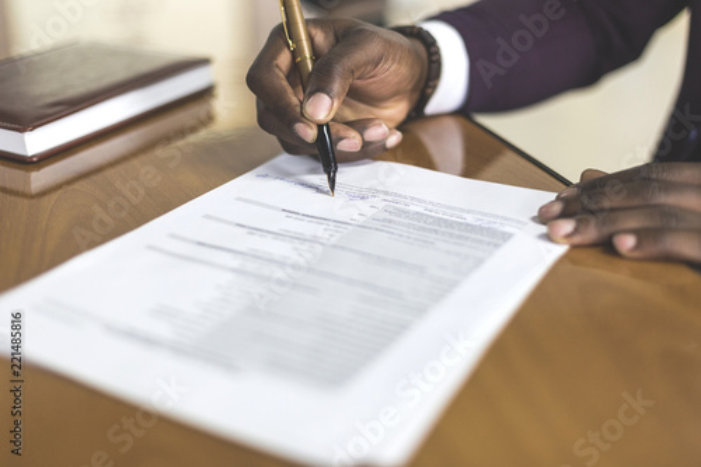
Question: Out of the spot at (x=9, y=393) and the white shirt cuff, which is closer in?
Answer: The spot at (x=9, y=393).

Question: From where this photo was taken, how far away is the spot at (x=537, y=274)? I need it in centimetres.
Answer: 61.4 centimetres.

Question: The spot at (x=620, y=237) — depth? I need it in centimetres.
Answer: 63.4 centimetres.

